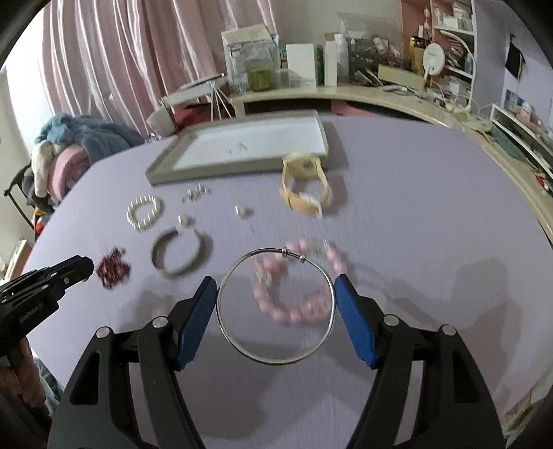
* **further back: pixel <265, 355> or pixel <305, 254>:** pixel <305, 254>
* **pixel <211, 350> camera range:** 148 millimetres
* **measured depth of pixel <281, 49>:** 637 millimetres
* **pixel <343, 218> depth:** 225 millimetres
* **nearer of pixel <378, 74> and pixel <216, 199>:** pixel <216, 199>
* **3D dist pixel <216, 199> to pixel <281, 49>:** 762 millimetres
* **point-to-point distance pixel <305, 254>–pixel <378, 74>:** 957 millimetres
